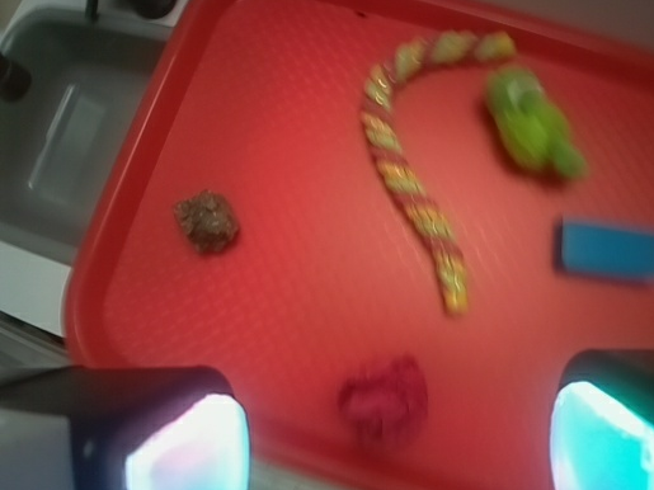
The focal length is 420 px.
how wide would u say the rock is
Answer in mm.
30
depth of the sink
Answer in mm.
285
Estimate depth: the rock. Answer in mm.
238
